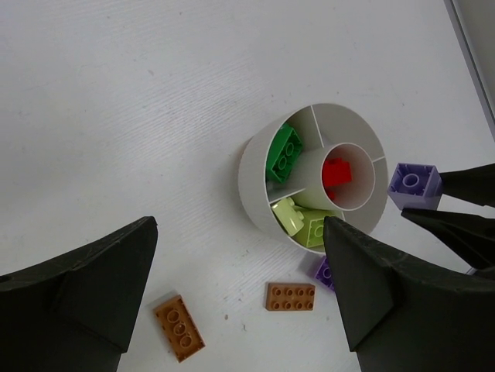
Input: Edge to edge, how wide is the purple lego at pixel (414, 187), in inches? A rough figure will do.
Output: About 2 inches.
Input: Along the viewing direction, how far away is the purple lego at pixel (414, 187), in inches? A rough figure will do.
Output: Approximately 10 inches.
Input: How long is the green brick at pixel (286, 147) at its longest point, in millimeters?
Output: Estimated 54 millimeters.
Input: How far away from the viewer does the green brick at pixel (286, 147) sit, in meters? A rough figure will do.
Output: It's roughly 0.29 meters from the lens.
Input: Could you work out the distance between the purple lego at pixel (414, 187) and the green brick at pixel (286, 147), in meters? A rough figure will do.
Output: Straight line: 0.12 meters.
